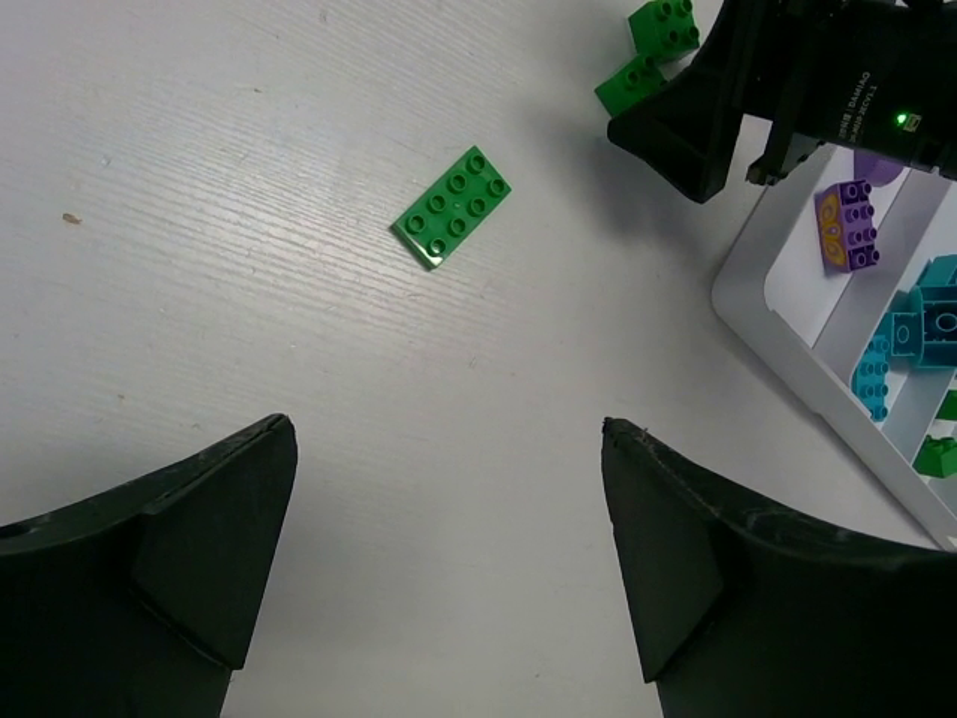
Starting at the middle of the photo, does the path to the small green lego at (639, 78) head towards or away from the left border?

Away from.

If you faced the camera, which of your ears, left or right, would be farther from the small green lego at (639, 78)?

Right.

